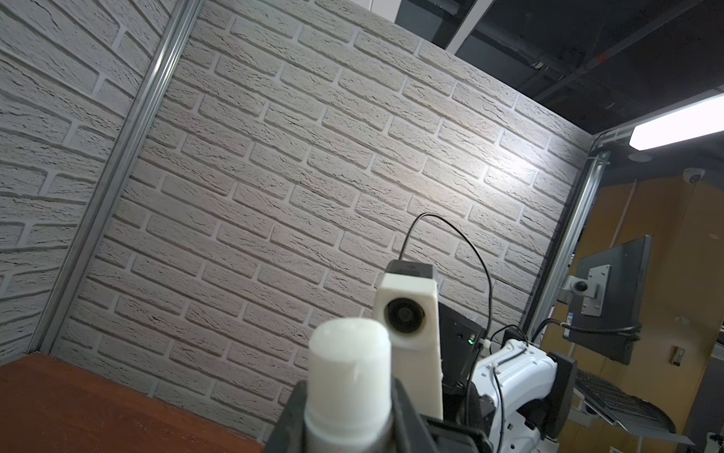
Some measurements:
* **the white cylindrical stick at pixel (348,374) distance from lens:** 6.9 centimetres
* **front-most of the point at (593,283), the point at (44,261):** The point at (44,261)
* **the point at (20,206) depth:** 45.4 centimetres
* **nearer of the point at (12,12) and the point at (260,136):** The point at (12,12)
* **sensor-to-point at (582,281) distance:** 70.6 centimetres
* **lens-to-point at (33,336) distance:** 56.1 centimetres
